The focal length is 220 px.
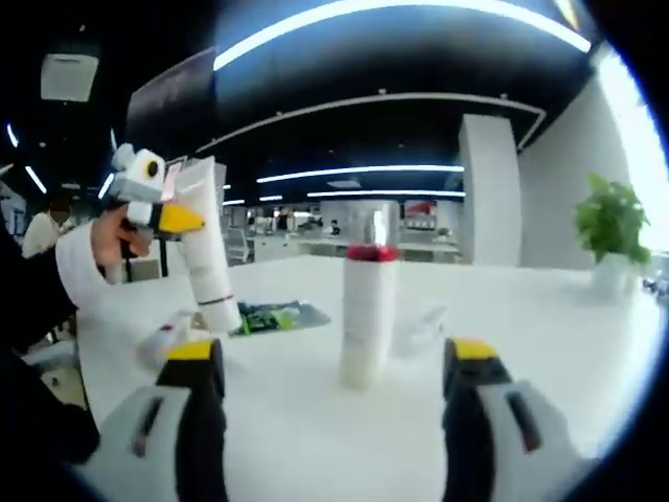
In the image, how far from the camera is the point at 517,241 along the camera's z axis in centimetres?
200.0

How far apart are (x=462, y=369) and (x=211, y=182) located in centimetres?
25.2

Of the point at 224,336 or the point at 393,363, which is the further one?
the point at 224,336

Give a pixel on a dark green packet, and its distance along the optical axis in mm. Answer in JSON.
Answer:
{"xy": [267, 317], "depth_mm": 324}

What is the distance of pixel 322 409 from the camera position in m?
0.143

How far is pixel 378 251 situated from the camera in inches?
6.35

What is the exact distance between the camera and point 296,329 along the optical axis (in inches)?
11.72

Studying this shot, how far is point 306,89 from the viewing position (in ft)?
7.845

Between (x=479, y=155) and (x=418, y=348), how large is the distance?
2869mm

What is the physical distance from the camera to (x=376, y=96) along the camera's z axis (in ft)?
7.405

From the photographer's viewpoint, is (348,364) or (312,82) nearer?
(348,364)

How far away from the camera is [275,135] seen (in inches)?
144.29

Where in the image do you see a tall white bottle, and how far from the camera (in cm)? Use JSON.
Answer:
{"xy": [368, 314], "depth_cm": 16.4}

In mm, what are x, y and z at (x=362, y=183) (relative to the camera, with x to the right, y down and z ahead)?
(713, -1593, 5242)

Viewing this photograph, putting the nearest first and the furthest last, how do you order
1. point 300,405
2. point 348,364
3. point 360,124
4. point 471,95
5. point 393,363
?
point 300,405 → point 348,364 → point 393,363 → point 471,95 → point 360,124

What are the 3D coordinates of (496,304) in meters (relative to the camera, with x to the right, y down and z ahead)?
(0.346, 0.121, 0.360)

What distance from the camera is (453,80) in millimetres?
1777

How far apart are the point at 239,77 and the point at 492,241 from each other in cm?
377.9

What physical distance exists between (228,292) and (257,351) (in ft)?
0.304
